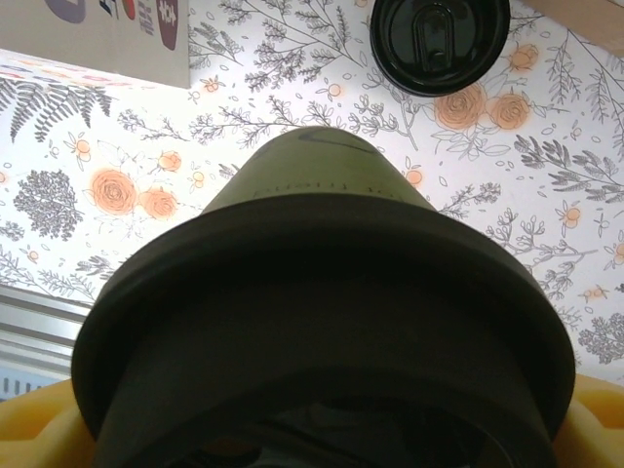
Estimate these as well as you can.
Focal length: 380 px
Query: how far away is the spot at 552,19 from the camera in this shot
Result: approx. 27.5 cm
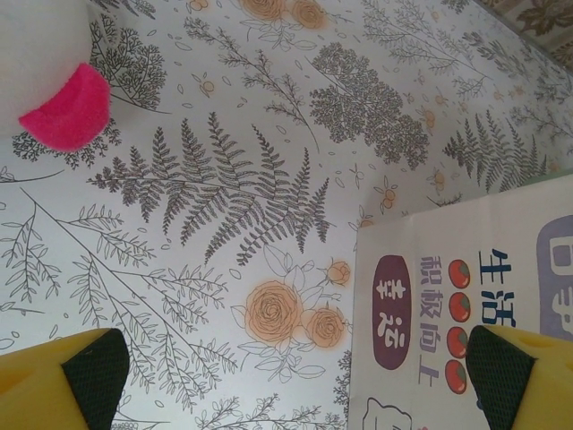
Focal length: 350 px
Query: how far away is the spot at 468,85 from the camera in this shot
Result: approx. 35.7 cm
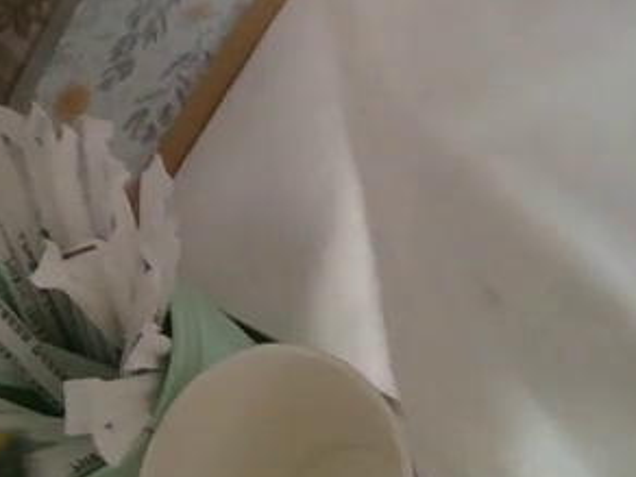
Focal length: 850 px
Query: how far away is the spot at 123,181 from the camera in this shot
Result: approx. 25.3 cm
